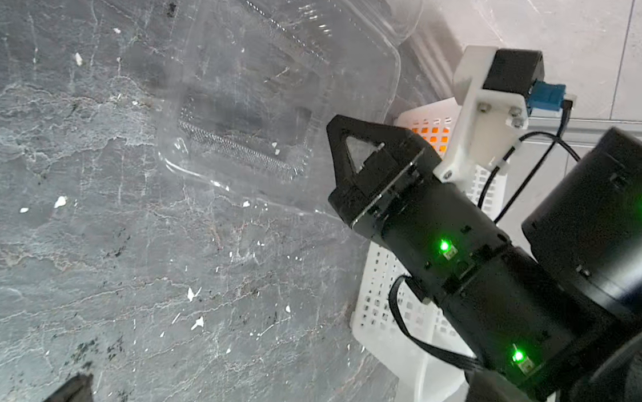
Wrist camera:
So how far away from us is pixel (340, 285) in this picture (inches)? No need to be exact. 18 inches
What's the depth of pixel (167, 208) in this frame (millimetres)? 241 millimetres
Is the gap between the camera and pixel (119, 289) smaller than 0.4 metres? yes
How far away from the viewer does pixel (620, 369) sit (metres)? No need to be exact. 0.17 metres
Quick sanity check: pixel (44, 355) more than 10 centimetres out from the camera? yes
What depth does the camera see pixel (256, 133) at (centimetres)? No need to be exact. 30 centimetres
